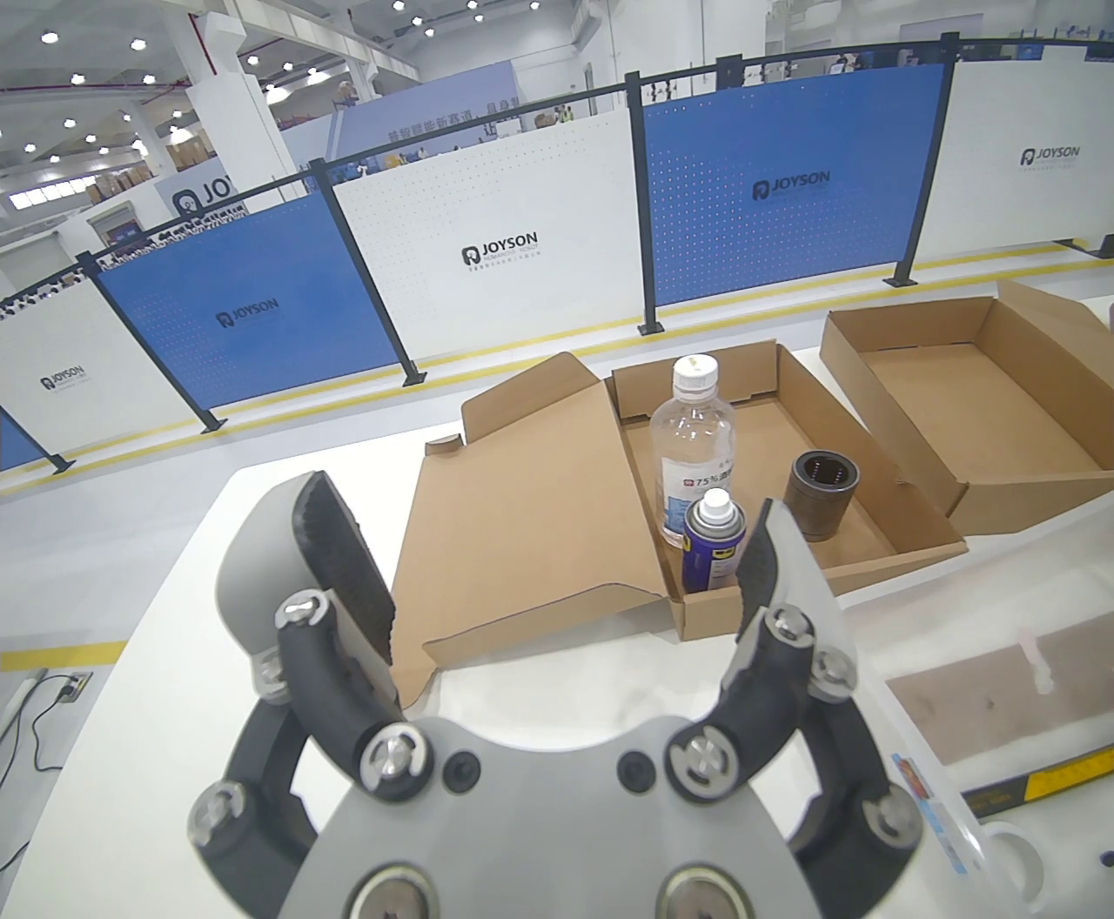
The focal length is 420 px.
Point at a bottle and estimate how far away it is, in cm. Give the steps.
Location: (694, 425)
Opposite edges: (654, 453), (733, 447)
Span in the image = sqrt((733 - 654)^2 + (453 - 447)^2) = 79 px
True span ≈ 5.9 cm
Distance = focal length * true span / span in the image = 420 * 5.9 / 79 = 31.4 cm
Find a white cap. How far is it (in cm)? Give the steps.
Location: (698, 372)
Opposite edges: (673, 376), (717, 376)
Span in the image = 717 - 673 = 44 px
True span ≈ 3.0 cm
Distance = focal length * true span / span in the image = 420 * 3.0 / 44 = 28.6 cm
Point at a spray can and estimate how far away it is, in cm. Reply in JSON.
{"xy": [714, 521], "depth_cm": 29.3}
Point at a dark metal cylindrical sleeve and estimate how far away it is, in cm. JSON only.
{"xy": [822, 477], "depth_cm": 35.9}
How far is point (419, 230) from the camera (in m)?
2.063
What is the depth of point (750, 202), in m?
2.024
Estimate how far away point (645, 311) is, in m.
2.370
